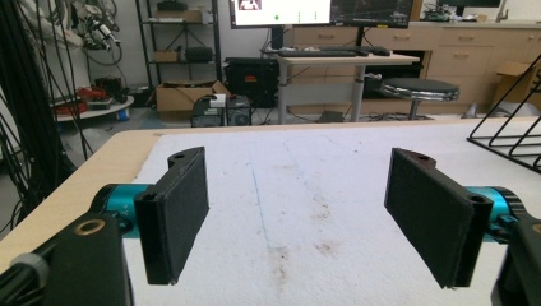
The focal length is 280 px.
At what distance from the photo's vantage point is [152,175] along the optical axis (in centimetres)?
30.8

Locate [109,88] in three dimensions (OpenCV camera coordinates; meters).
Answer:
(-1.526, -0.601, 2.612)

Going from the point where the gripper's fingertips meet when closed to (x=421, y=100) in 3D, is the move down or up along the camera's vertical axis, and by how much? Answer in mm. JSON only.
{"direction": "up", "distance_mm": 216}

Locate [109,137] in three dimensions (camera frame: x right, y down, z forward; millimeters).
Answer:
(-1207, -111, 2068)

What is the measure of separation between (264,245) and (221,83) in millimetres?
2654

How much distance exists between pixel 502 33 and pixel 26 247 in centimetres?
339.9

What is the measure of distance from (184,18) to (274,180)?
2.76m

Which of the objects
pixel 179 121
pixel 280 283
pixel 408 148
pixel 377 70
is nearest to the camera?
pixel 280 283

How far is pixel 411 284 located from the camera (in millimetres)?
180

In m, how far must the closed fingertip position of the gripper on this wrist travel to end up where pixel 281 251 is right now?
0.12

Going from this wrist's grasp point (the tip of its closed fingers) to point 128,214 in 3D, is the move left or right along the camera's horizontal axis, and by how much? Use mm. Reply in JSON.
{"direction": "left", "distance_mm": 49}

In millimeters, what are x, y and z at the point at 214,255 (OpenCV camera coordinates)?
(-40, 76, 201)

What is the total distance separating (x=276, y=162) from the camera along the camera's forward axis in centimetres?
33.6

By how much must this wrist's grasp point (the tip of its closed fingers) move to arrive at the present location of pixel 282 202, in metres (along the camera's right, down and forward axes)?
(0.002, 0.041, 0.150)

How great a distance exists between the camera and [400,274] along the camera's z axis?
18.7 cm

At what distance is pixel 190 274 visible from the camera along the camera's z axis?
0.607ft

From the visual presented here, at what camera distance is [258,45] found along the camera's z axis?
2895mm

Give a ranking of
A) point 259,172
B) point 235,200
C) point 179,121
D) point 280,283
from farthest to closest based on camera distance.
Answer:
point 179,121 > point 259,172 > point 235,200 > point 280,283

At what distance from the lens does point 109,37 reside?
92.85 inches

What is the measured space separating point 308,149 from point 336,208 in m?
0.13

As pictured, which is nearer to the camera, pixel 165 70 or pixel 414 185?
pixel 414 185

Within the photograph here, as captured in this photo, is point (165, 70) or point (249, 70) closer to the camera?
point (249, 70)

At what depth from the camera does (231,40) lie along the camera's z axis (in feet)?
9.42

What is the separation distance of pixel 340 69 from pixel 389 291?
8.190 feet

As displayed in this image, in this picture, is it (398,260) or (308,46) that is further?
(308,46)

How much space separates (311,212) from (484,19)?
3.33 m

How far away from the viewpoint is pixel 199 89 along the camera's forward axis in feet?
7.78
